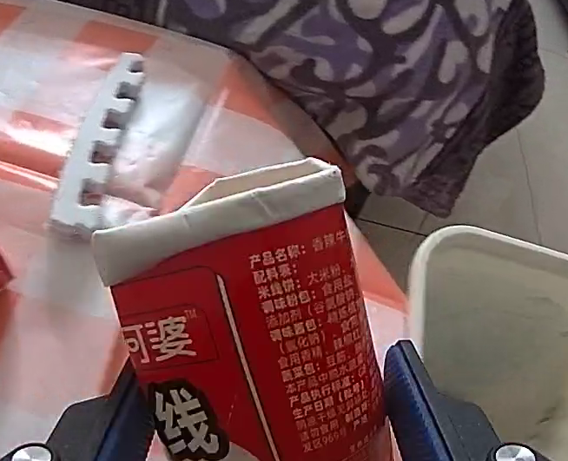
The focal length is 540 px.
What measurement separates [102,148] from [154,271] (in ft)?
0.693

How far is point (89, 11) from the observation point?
1.220ft

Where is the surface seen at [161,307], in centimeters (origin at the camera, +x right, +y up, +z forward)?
(-2.1, -1.4, 9.2)

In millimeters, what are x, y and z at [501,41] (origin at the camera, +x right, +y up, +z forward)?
(192, 166, 422)

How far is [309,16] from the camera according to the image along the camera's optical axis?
386mm

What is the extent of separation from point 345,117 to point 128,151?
21.5cm

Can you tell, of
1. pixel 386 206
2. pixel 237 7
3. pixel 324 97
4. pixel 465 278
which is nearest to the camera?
pixel 465 278

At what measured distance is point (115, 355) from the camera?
23.0 centimetres

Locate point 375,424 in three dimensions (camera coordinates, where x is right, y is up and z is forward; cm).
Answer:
(1.9, -4.0, 10.5)

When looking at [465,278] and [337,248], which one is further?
[465,278]

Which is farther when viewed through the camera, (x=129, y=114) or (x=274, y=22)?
(x=274, y=22)

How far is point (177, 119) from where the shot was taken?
0.326 metres

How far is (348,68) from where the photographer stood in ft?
1.307

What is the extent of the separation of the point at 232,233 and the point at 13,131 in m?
0.251

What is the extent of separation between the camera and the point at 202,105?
0.339 m

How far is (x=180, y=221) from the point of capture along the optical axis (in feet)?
0.296

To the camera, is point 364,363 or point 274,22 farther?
point 274,22

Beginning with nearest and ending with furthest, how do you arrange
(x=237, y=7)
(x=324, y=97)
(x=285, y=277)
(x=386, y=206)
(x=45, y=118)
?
(x=285, y=277) → (x=45, y=118) → (x=237, y=7) → (x=324, y=97) → (x=386, y=206)

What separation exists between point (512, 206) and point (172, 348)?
71.8cm

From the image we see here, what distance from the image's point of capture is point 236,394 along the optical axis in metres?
0.093

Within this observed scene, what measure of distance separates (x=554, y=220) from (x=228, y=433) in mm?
756

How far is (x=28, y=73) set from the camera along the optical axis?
314 mm

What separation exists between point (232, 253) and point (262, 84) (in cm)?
35.8
